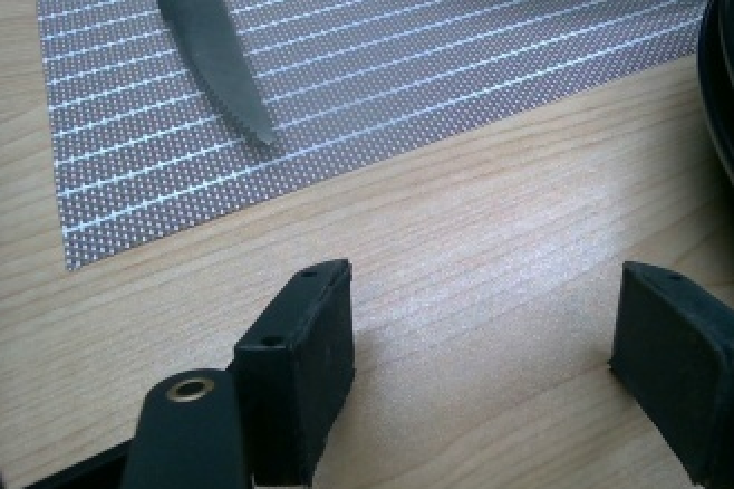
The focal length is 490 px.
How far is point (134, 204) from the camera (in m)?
0.127
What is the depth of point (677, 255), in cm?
12.1
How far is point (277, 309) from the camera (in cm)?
7.6
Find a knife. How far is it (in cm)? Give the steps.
Position in the image: (213, 50)
Endpoints: (199, 79), (245, 56)
Apparent size = √((245 − 199)² + (79 − 56)²) = 51 px
True size ≈ 1.6 cm
Distance from the camera = focal length × true size / apparent size = 490 × 1.6 / 51 = 15.4 cm
